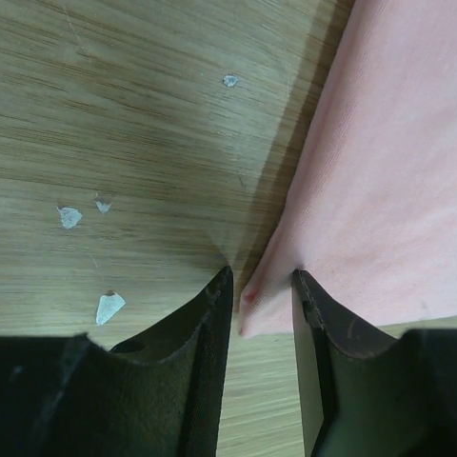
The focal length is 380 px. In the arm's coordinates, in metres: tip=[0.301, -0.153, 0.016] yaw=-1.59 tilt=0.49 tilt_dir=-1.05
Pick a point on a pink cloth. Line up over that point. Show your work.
Pink cloth: at (433, 190)
Where the gripper would land: (263, 276)
Error right in the picture ≈ 0.080 m
Error up in the picture ≈ 0.023 m
Picture right, in the arm's axes = (cos(yaw), sin(yaw)) = (cos(-1.59), sin(-1.59)) = (-0.019, -1.000)
Picture up, in the arm's axes = (-sin(yaw), cos(yaw)) = (1.000, -0.019)
Move = error right × picture right + error up × picture up = 0.080 × (-0.019, -1.000) + 0.023 × (1.000, -0.019) = (0.021, -0.080) m
New position = tip + move = (0.301, -0.153) + (0.021, -0.080) = (0.322, -0.233) m
Distance to move = √(0.021² + (-0.080)²) = 0.083 m
Lined up to begin with (within 0.02 m)? 0.083 ≥ 0.02, so no
